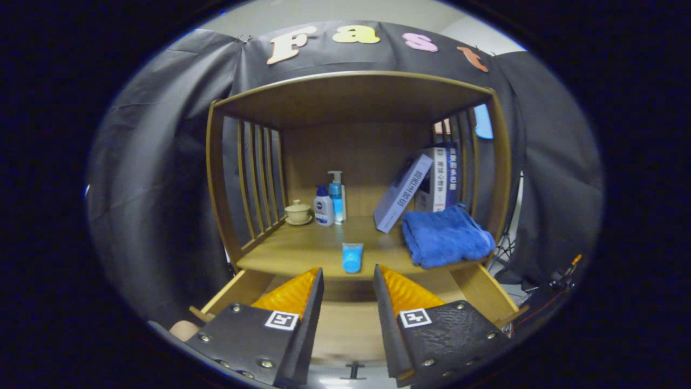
Depth check: which is nearer the camera, the lidded ceramic cup at (297, 212) or the small blue tube at (352, 257)? Return JSON.
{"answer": "small blue tube"}
what is distance of the folded blue towel at (445, 236) to the camera
Use centimeters. Return JSON.
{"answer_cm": 29.6}
If you measured straight from the top shelf at (351, 95) to the lidded ceramic cup at (297, 212) with a ruler, what would you get? Use centimeters. Return JSON.
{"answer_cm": 41.3}
